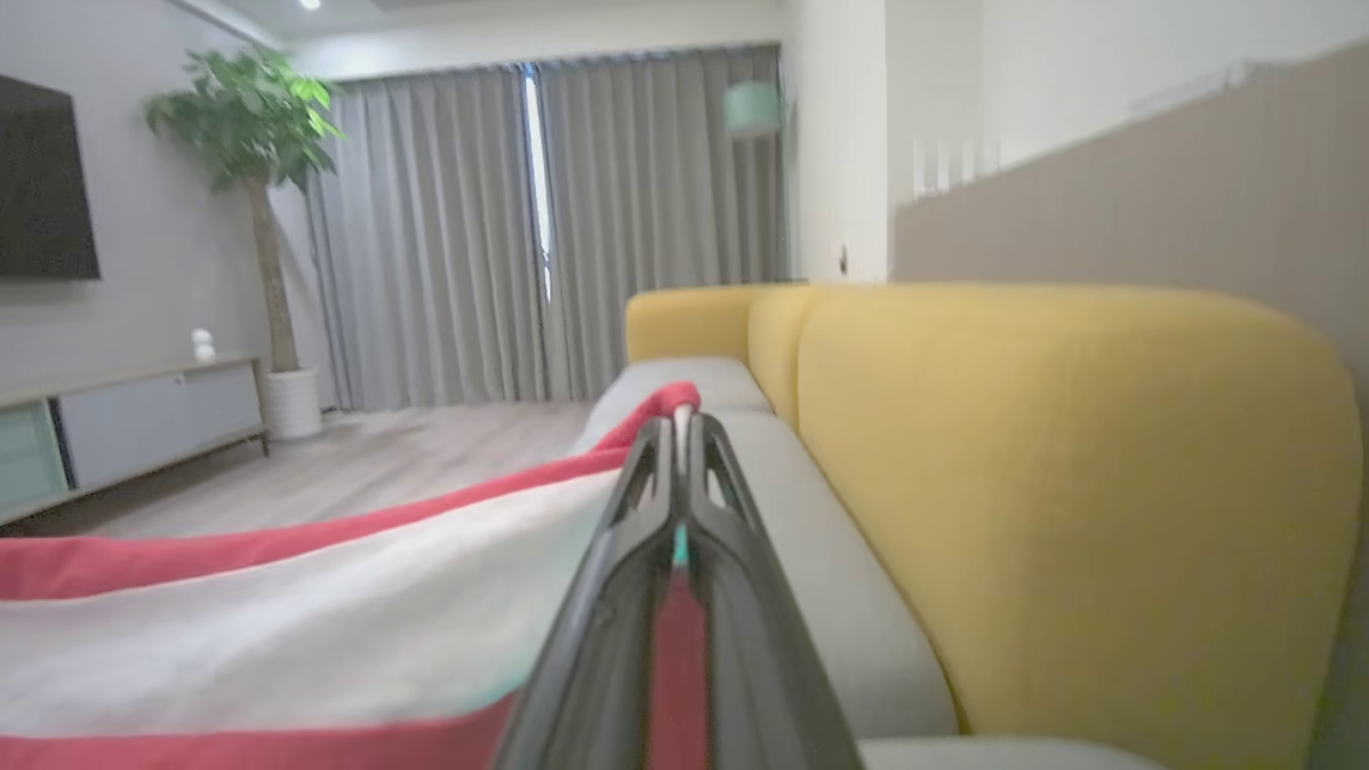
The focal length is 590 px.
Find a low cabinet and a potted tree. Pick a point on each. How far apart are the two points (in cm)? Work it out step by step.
Low cabinet: at (75, 437), depth ≈ 185.7 cm
Potted tree: at (249, 136), depth ≈ 274.6 cm
Offset in the image plane ≈ 135.5 cm
Depth offset = 274.6 - 185.7 = 88.9 cm
Distance = sqrt(offset in the image plane^2 + depth offset^2) = sqrt(135.5^2 + 88.9^2) = 162.1 cm
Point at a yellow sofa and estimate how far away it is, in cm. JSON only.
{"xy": [1057, 482], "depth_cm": 48.5}
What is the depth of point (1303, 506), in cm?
45.8
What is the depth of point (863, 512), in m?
0.916
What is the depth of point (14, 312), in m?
1.965
